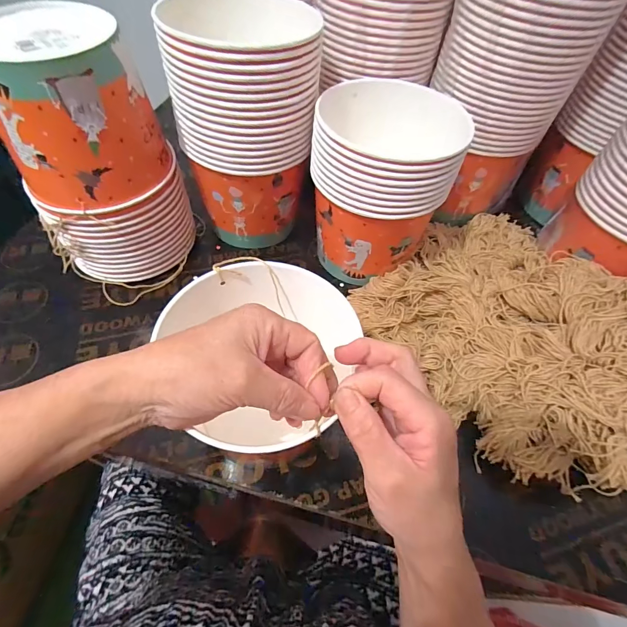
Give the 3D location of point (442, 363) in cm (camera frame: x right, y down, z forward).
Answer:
(13.9, 5.4, 38.9)

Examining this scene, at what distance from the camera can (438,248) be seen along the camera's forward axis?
19.85 inches

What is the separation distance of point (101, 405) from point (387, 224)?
1.062ft

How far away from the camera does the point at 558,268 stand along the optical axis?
1.335 ft

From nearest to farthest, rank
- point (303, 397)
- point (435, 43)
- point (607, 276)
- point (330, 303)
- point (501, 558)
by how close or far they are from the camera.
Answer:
point (303, 397) < point (330, 303) < point (501, 558) < point (607, 276) < point (435, 43)

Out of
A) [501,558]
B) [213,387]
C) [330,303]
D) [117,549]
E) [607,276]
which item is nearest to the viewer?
[213,387]

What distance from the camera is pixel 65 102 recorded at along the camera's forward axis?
0.310 meters

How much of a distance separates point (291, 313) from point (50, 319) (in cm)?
31.2

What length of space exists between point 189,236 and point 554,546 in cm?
54.2

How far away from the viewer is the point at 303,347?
23.7 centimetres

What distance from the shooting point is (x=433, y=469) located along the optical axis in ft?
0.672

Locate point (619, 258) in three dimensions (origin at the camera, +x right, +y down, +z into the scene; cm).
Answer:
(35.5, -6.4, 42.0)

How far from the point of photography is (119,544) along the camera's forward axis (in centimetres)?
52.2

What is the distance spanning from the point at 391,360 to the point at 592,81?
50.8 centimetres

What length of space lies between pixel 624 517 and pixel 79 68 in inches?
25.32

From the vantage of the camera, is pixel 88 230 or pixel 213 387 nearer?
pixel 213 387

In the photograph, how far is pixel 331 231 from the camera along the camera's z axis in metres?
0.446

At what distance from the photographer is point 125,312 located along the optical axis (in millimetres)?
449

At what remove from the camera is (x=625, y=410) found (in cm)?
31.3

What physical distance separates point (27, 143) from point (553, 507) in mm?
603

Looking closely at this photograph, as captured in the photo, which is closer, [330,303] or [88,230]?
[330,303]

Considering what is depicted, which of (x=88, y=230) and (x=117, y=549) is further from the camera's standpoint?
(x=117, y=549)

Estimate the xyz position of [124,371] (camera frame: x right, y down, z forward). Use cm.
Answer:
(-10.5, 3.2, 20.1)
